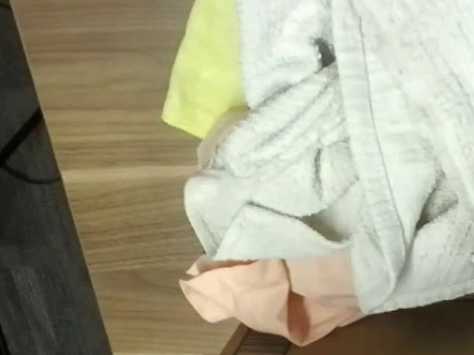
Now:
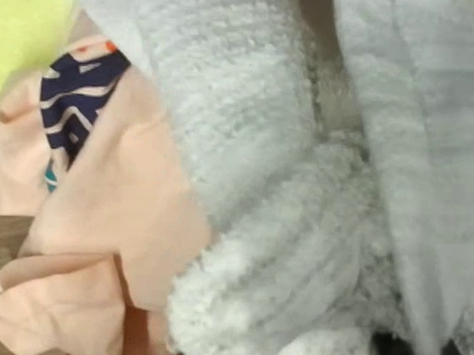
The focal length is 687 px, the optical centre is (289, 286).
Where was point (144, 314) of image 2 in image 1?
[302, 298]
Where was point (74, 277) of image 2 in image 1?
[252, 268]
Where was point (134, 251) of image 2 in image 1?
[299, 256]
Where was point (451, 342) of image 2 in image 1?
moved
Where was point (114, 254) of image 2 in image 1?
[284, 256]
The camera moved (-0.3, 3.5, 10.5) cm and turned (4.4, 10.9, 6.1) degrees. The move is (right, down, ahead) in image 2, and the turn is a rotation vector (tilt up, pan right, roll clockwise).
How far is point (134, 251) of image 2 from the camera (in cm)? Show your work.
Same point in image 1: (299, 256)
Lens distortion: small
Without the rotation = (299, 256) rotated by (-4.4, -10.9, -6.1) degrees = (167, 315)
Shift in y = 315 − 251 = 64 px
Pixels from centre = 315 − 286 = 29 px
Depth = (focal length × move down − pixels from centre × move ahead) / shift = (687 × 3.5 − 29 × 10.5) / 64 = (2404.5 − 304.5) / 64 = 2100 / 64 = 32.8 cm
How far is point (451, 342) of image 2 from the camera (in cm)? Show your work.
Same point in image 1: it moved, so can't triangulate
Depth by eye ≈ 16.0 cm
